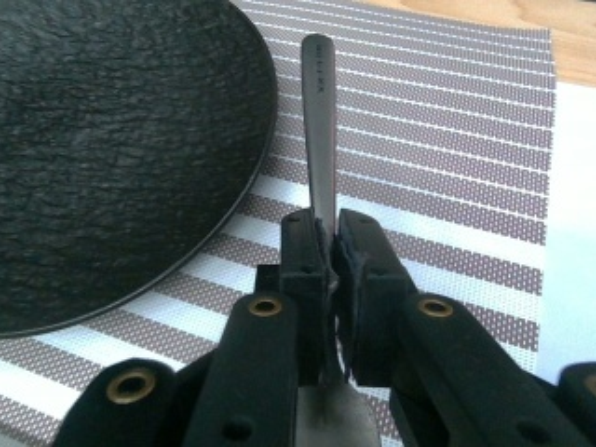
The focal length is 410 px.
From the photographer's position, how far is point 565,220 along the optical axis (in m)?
0.177

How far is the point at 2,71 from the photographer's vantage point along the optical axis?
0.214 m

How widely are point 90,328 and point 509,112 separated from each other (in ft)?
0.718

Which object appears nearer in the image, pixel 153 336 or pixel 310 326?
pixel 310 326

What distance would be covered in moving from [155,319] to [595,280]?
0.179 meters

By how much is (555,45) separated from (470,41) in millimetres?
49

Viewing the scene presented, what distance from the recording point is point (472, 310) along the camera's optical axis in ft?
0.532

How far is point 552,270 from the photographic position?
16.8 cm

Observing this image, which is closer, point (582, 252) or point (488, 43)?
point (582, 252)

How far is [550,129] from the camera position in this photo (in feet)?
0.652

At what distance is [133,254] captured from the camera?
0.159 m

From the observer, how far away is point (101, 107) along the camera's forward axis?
20.4cm

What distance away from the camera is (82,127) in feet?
0.654

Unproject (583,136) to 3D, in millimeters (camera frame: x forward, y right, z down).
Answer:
(196, 137, -41)

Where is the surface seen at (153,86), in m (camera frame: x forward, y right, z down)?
(0.207, -0.075, -0.071)

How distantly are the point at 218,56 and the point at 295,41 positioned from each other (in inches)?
2.10

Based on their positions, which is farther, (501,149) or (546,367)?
(501,149)
